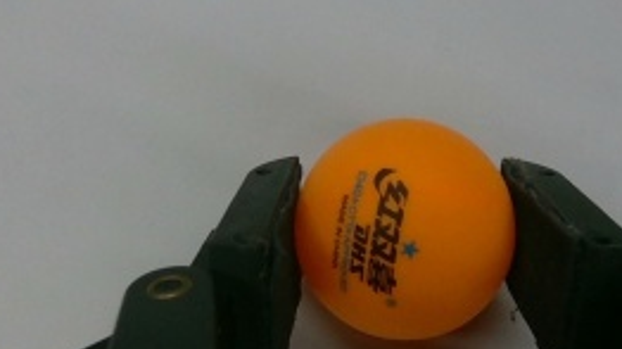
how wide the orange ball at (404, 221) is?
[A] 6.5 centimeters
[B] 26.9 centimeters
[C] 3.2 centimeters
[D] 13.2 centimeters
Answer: [C]
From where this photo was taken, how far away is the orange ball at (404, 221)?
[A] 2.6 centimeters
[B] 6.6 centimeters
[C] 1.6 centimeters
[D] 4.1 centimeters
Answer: [B]
